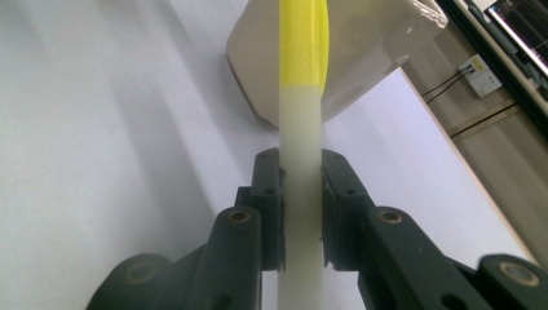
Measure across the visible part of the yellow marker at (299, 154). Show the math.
Physical span ≈ 1.3 cm
Endpoints: (281, 154), (321, 155)
Apparent span = √((321 − 281)² + (155 − 154)²) = 40 px
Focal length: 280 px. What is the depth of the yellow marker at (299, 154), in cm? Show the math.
Distance = focal length × physical span / apparent span = 280 × 1.3 / 40 = 9.1 cm
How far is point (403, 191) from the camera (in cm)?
25.6
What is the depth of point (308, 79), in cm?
8.9
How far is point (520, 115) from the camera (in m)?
1.173
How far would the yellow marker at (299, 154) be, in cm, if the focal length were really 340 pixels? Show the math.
Distance = focal length × physical span / apparent span = 340 × 1.3 / 40 = 11.1 cm
